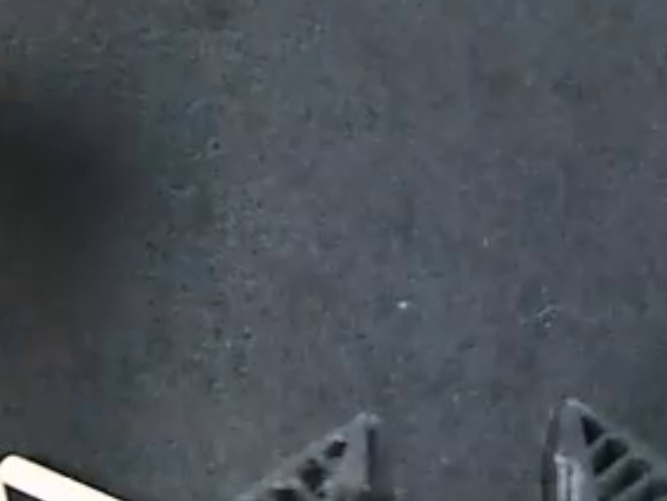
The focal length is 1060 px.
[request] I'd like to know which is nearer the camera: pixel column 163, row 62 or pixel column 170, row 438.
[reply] pixel column 170, row 438
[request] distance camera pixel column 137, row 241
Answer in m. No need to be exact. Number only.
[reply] 0.23
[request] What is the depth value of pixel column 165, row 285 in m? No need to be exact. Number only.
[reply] 0.22
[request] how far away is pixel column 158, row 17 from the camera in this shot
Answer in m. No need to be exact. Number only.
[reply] 0.25
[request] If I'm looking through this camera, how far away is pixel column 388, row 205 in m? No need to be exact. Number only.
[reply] 0.22
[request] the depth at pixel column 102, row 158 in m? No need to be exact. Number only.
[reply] 0.24
